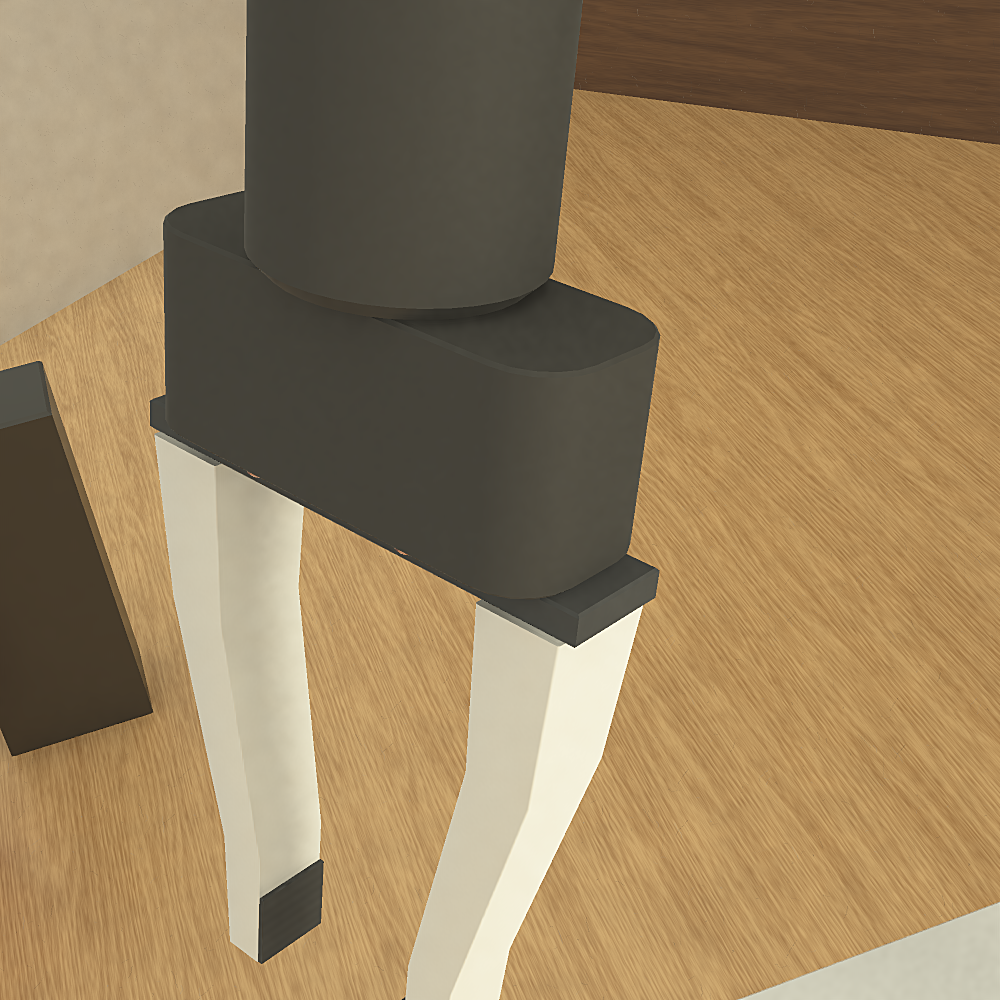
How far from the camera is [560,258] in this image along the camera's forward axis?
279.0cm

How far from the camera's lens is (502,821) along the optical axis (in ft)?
0.86

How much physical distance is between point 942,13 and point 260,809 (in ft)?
9.35

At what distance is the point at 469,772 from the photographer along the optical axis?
263mm

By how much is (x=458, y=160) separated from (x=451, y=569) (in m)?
0.06

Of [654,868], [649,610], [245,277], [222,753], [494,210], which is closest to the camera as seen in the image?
[494,210]

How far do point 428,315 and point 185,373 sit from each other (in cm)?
5.6

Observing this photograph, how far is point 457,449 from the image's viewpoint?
0.758 ft

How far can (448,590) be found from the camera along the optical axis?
2.05m

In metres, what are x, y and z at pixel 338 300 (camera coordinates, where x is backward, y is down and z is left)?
(-0.229, -0.029, 0.023)

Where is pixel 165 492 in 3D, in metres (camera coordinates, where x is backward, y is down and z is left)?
(-0.292, -0.001, 0.061)

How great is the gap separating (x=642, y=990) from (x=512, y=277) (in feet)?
4.48

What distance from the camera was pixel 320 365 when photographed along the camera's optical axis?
0.802 feet

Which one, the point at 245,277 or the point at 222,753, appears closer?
the point at 245,277

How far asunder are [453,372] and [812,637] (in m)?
1.70

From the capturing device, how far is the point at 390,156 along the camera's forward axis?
218mm

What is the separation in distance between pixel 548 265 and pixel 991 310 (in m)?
2.34

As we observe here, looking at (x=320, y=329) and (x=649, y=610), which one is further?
(x=649, y=610)

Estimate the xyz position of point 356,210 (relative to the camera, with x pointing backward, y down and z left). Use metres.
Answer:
(-0.222, -0.040, 0.020)

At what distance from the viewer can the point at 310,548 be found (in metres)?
2.17

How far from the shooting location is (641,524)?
211.0 centimetres

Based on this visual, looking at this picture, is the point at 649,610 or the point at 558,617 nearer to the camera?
the point at 558,617

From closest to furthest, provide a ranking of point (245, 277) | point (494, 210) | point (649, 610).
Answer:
point (494, 210), point (245, 277), point (649, 610)
